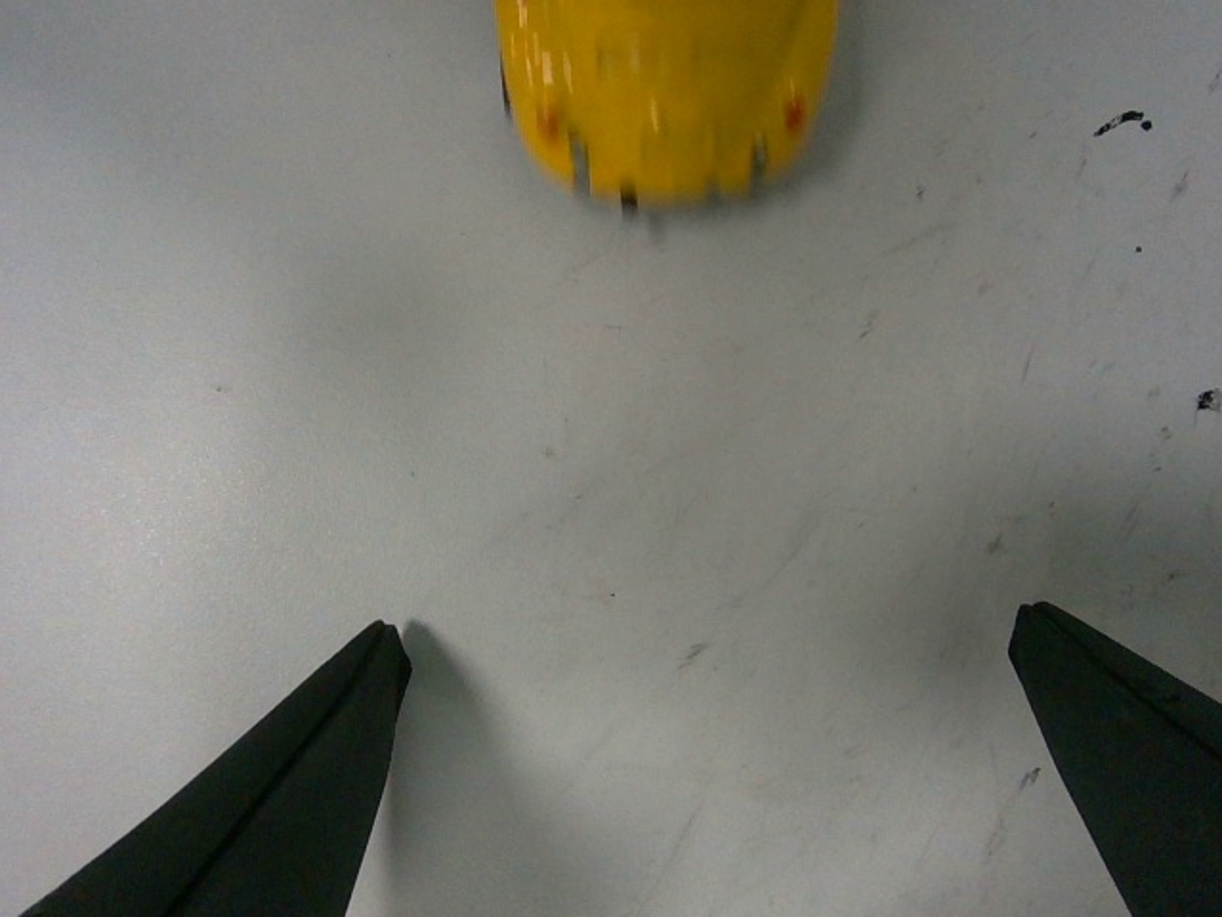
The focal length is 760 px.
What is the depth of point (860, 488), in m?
0.110
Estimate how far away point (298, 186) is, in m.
0.107
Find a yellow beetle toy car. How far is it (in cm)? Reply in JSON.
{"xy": [667, 86], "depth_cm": 9.1}
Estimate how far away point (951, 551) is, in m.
0.111
